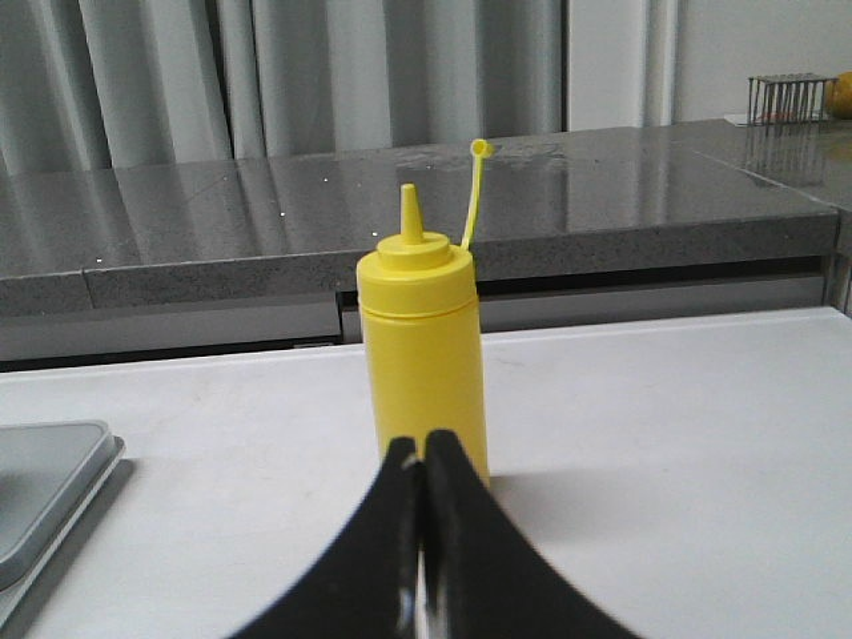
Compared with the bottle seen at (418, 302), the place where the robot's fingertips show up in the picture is lower.
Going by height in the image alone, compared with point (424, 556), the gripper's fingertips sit higher.
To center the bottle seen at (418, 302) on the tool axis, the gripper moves 6 mm left and 39 mm down.
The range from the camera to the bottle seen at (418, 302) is 314 mm.
